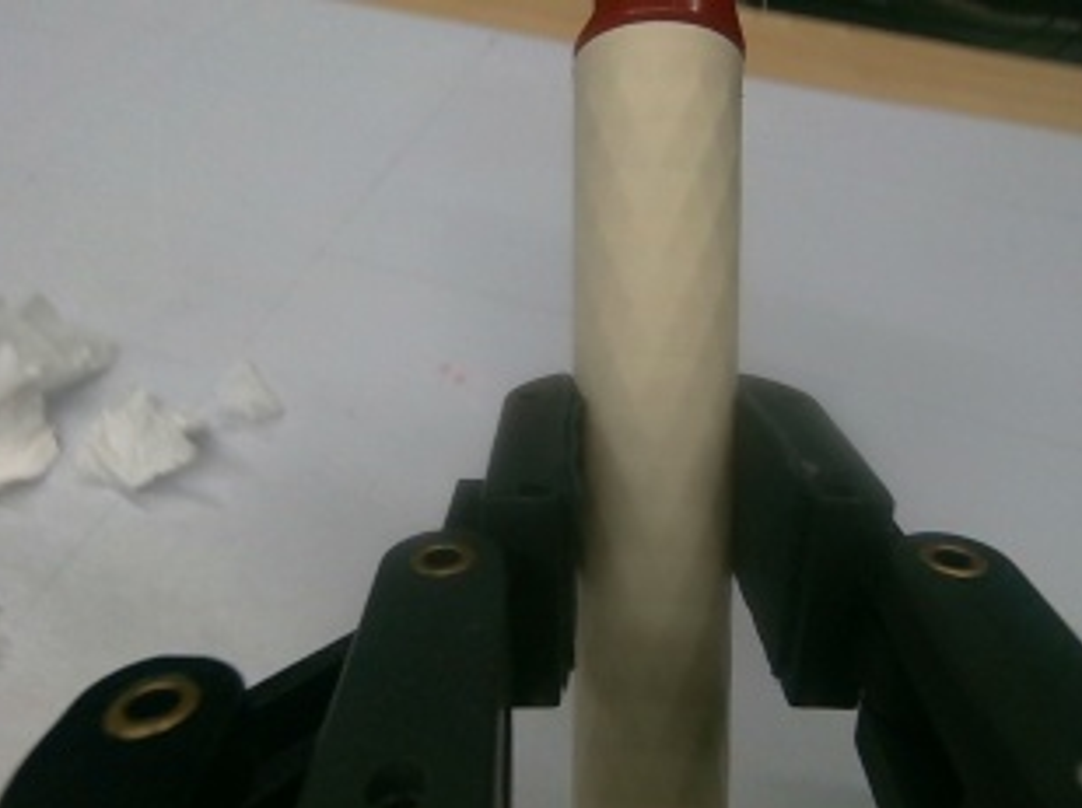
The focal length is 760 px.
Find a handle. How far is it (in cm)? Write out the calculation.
Location: (656, 316)
Opposite edges: (590, 430), (730, 430)
Apparent size = 730 - 590 = 140 px
Physical size ≈ 1.7 cm
Distance = focal length * physical size / apparent size = 760 * 1.7 / 140 = 9.2 cm
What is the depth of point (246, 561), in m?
0.186
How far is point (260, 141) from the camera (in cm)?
28.6
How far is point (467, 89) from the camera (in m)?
0.307
